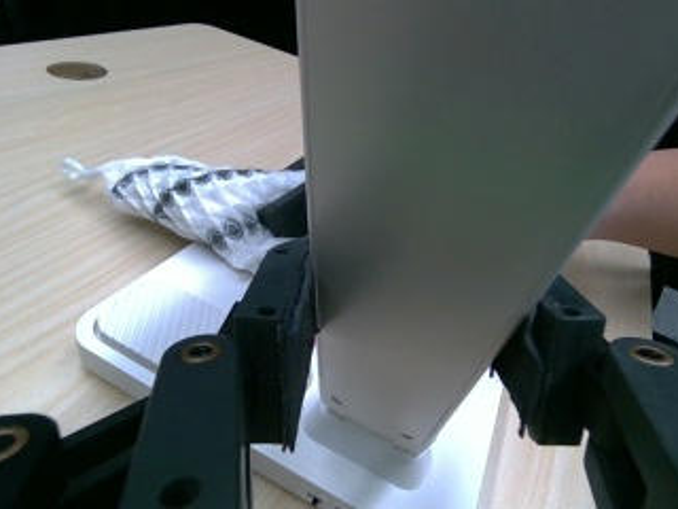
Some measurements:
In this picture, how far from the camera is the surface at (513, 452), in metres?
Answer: roughly 0.195m
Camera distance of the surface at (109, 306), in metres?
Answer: roughly 0.199m
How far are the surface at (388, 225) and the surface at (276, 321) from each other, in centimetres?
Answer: roughly 2.4cm
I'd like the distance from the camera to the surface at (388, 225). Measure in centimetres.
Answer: roughly 7.0cm
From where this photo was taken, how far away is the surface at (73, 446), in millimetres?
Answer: roughly 64mm
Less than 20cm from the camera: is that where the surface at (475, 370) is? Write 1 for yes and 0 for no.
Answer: 1
